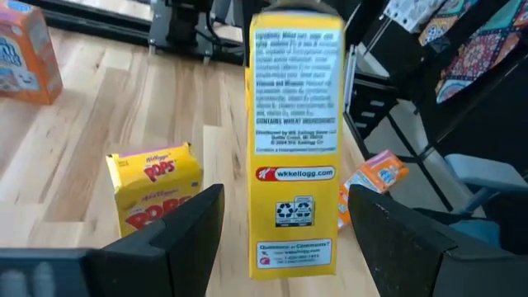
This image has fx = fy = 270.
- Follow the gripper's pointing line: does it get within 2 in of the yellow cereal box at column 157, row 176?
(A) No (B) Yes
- (A)
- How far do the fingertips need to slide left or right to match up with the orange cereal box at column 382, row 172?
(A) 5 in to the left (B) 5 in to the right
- (B)
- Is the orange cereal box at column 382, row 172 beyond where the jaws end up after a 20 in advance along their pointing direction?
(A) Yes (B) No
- (B)
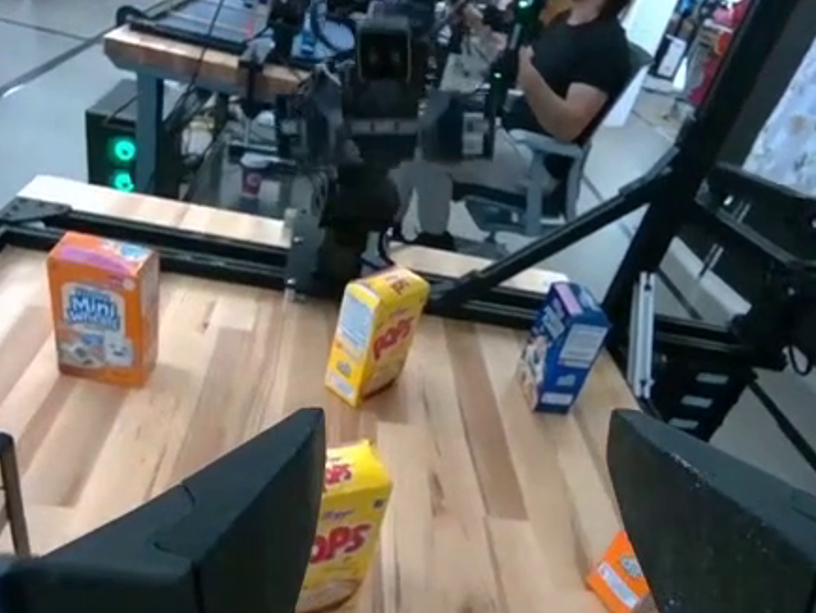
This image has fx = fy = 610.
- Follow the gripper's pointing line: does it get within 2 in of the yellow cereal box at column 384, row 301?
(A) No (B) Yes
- (A)
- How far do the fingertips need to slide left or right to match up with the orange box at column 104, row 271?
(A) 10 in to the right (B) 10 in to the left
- (B)
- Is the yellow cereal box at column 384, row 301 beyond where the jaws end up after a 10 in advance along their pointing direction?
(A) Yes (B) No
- (A)
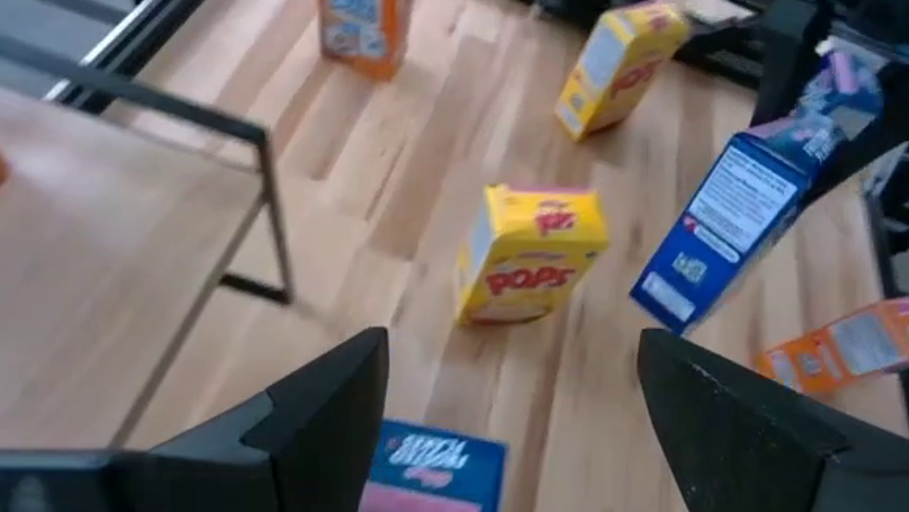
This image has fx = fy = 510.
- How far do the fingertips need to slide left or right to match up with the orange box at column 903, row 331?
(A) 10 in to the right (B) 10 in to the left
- (A)
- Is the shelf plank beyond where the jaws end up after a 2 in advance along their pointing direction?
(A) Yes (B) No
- (A)
